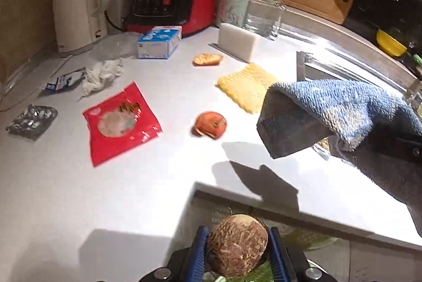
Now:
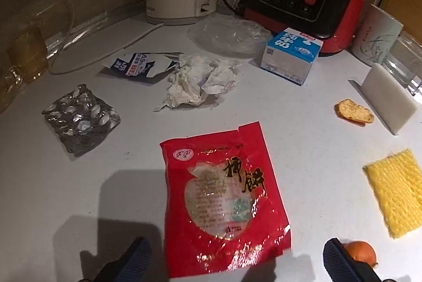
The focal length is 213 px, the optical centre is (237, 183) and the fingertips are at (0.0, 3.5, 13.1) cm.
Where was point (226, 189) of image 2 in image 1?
[120, 118]
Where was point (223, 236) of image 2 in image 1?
[120, 135]
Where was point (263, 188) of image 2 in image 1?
[140, 109]
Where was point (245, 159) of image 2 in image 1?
[128, 100]
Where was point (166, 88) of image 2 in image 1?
[82, 88]
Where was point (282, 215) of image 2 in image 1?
[154, 118]
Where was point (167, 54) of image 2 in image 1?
[78, 71]
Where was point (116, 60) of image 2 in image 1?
[47, 84]
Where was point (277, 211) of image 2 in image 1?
[150, 117]
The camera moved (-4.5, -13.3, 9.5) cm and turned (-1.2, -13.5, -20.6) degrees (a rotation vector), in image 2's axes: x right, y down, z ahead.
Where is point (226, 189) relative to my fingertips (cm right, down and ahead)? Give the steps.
Same point in image 1: (120, 118)
Lens distortion: too large to triangulate
Estimated depth ≈ 16.5 cm
Right of the camera = (x − centre x) × depth ÷ focal length = (226 − 237) × 16.5 ÷ 213 = -0.9 cm
Down from the camera = (y − centre y) × depth ÷ focal length = (189 − 183) × 16.5 ÷ 213 = 0.5 cm
From the fingertips = (right, down, depth) − fingertips = (-0.9, 0.5, 16.5) − (0.0, 3.5, 13.1) = (-0.9, -3.0, 3.4) cm
Between the fingers? no
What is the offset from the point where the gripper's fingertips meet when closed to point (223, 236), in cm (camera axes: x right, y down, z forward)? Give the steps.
Same point in image 1: (120, 135)
Lens distortion: too large to triangulate
Estimated depth ≈ 14.9 cm
Right of the camera = (x − centre x) × depth ÷ focal length = (223 − 237) × 14.9 ÷ 213 = -1.0 cm
Down from the camera = (y − centre y) × depth ÷ focal length = (236 − 183) × 14.9 ÷ 213 = 3.7 cm
From the fingertips = (right, down, depth) − fingertips = (-1.0, 3.7, 14.9) − (0.0, 3.5, 13.1) = (-1.0, 0.2, 1.8) cm
Between the fingers? no
